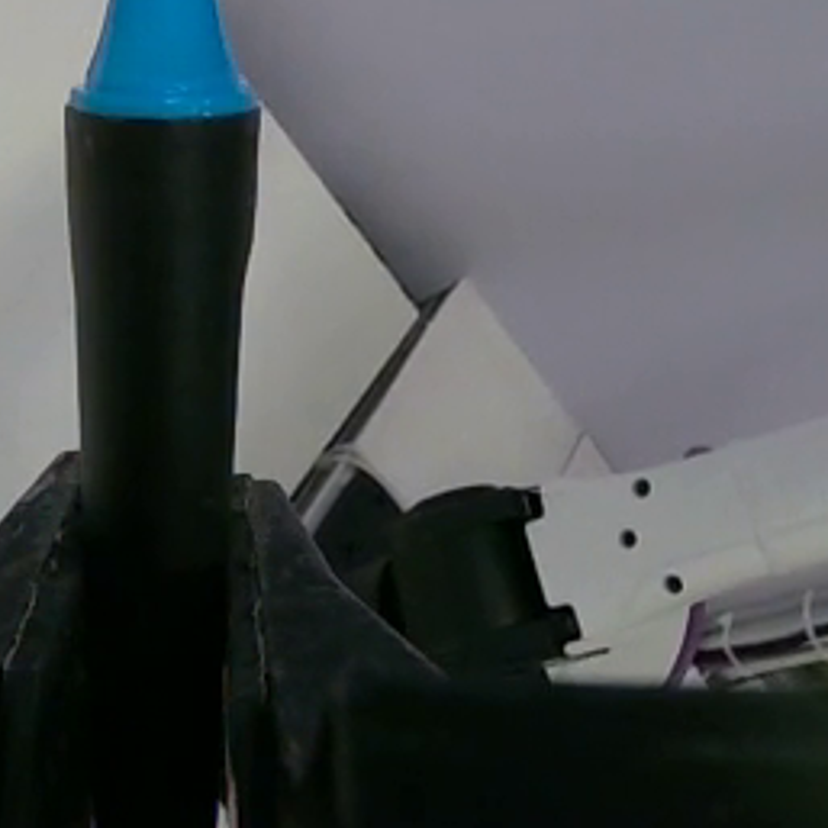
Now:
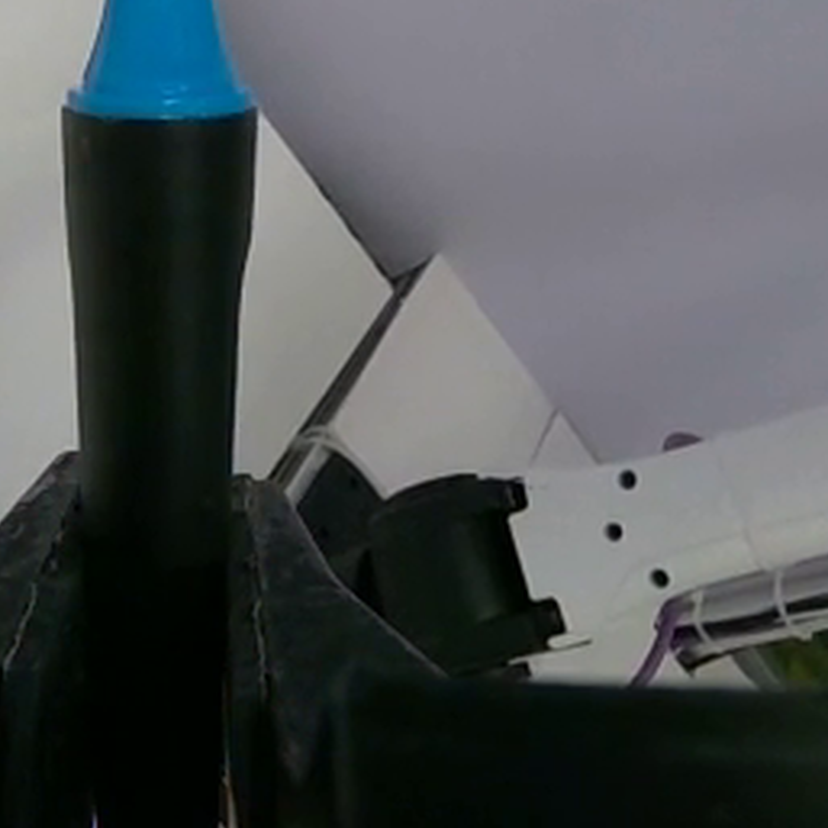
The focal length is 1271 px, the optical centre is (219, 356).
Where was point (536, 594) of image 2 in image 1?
[552, 601]
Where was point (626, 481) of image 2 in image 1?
[640, 489]
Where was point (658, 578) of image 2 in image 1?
[672, 584]
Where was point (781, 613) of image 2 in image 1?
[810, 636]
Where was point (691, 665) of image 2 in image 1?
[719, 687]
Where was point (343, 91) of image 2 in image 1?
[369, 117]
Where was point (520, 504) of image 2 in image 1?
[536, 512]
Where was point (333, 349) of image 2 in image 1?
[358, 368]
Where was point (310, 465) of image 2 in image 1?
[336, 482]
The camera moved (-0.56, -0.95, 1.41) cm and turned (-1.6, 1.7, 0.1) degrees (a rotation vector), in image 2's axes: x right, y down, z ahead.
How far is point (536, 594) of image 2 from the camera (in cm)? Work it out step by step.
Match in image 1: (552, 601)
Lens distortion: small
Corrected for the turn = (552, 601) rotated by (1.6, -1.7, -0.1) degrees = (511, 562)
Shift in y = 562 - 594 = -32 px
Pixels from centre = 562 - 356 = 206 px
Depth = (focal length × move down - pixels from centre × move ahead) / shift = (1271 × (-0.95) - 206 × 1.41) / (-32) = (-1207.45 - 290.46) / (-32) = -1497.91 / (-32) = 46.8 cm
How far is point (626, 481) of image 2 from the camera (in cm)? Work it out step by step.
Match in image 1: (640, 489)
Lens distortion: small
Corrected for the turn = (640, 489) rotated by (1.6, -1.7, -0.1) degrees = (598, 451)
Shift in y = 451 - 481 = -30 px
Pixels from centre = 451 - 356 = 95 px
Depth = (focal length × move down - pixels from centre × move ahead) / shift = (1271 × (-0.95) - 95 × 1.41) / (-30) = (-1207.45 - 133.95) / (-30) = -1341.4 / (-30) = 44.7 cm
